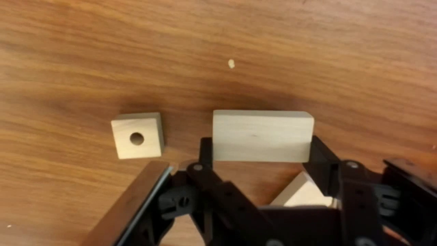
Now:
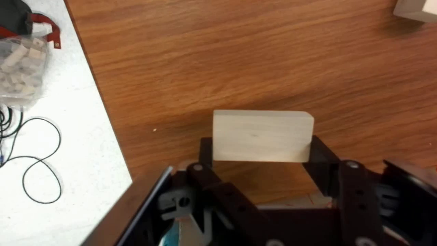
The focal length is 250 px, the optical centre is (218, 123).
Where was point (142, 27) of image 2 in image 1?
[13, 139]
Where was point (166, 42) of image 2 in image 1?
[34, 161]
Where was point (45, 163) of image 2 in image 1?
out of view
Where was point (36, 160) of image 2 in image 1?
out of view
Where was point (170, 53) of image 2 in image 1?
[35, 170]
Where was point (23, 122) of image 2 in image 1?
out of view
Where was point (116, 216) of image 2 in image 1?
on the gripper
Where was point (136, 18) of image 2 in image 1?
[9, 130]
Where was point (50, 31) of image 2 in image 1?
out of view
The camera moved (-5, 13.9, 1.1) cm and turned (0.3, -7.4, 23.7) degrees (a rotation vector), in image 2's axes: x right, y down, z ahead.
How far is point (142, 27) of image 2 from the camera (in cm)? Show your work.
Match in image 1: (13, 139)
Lens distortion: small
Without the rotation = (13, 139) rotated by (-0.3, 7.4, -23.7) degrees = (82, 207)
Disparity in y = 207 − 27 = 180 px
Pixels from centre = 207 − 123 = 84 px
Depth = (focal length × move down − pixels from centre × move ahead) / disparity = (250 × 13.9 − 84 × 1.1) / 180 = (3475 − 92.4) / 180 = 3382.6 / 180 = 18.8 cm
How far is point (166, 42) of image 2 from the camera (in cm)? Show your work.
Match in image 1: (34, 161)
Lens distortion: small
Without the rotation = (34, 161) rotated by (-0.3, 7.4, -23.7) degrees = (107, 219)
Disparity in y = 219 − 42 = 177 px
Pixels from centre = 219 − 123 = 96 px
Depth = (focal length × move down − pixels from centre × move ahead) / disparity = (250 × 13.9 − 96 × 1.1) / 177 = (3475 − 105.6) / 177 = 3369.4 / 177 = 19.0 cm
